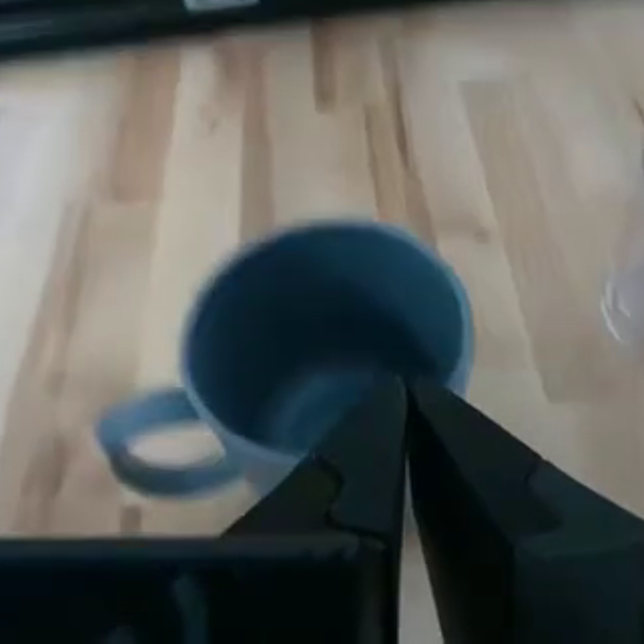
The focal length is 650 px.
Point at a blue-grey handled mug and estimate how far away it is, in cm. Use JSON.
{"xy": [330, 309], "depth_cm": 24.6}
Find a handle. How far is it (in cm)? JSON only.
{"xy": [161, 410], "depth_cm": 19.1}
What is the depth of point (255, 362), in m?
0.242
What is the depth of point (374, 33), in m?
0.429
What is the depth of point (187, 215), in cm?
34.8
